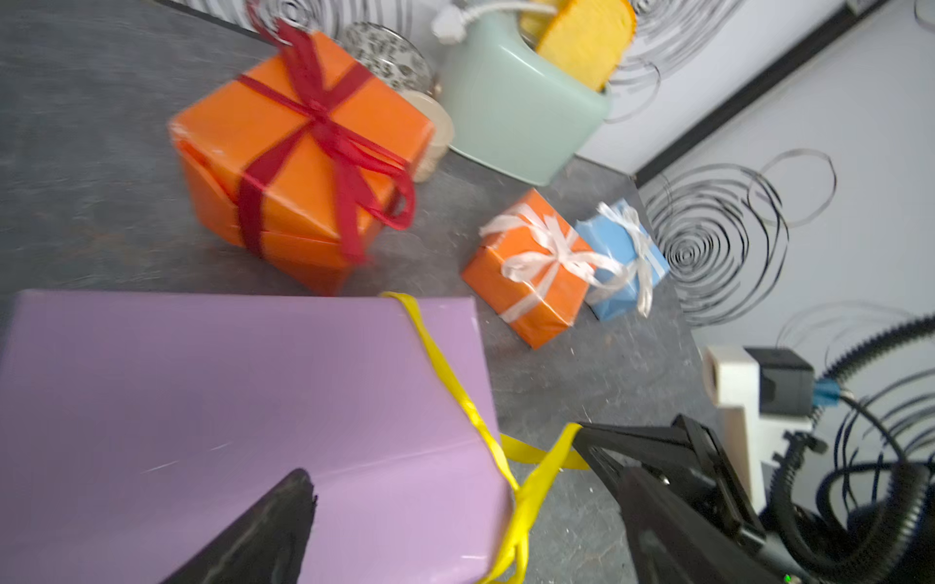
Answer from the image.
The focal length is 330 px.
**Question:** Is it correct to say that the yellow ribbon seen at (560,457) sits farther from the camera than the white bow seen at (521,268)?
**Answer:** No.

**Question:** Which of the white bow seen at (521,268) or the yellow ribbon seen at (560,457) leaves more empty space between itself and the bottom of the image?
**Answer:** The white bow.

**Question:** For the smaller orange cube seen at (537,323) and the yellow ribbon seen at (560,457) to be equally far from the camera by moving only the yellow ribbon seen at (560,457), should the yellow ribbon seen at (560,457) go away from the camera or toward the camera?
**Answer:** Away from the camera.

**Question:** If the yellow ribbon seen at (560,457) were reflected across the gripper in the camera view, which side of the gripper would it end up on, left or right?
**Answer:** Left.

